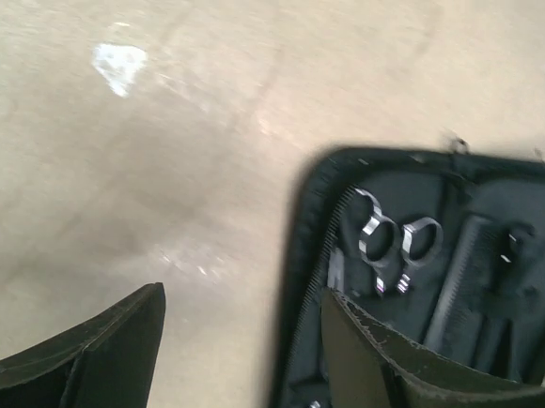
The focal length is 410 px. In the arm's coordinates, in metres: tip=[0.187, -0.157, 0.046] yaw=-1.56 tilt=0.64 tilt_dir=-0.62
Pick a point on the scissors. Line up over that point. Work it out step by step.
Scissors: at (401, 241)
Going straight down, the gripper lands at: (210, 257)
Offset right in the picture ≈ 0.100 m
Offset up in the picture ≈ -0.003 m
Picture right, in the arm's axes = (cos(yaw), sin(yaw)) = (cos(-1.56), sin(-1.56)) = (0.011, -1.000)
Picture up, in the arm's axes = (-sin(yaw), cos(yaw)) = (1.000, 0.011)
Move = offset right * picture right + offset up * picture up = 0.100 * (0.011, -1.000) + (-0.003) * (1.000, 0.011) = (-0.002, -0.100) m
New position = tip + move = (0.187, -0.157) + (-0.002, -0.100) = (0.185, -0.257) m
Length of the move = sqrt((-0.002)^2 + (-0.100)^2) = 0.100 m
Lined up before moving (within 0.02 m)? 0.100 >= 0.02, so no
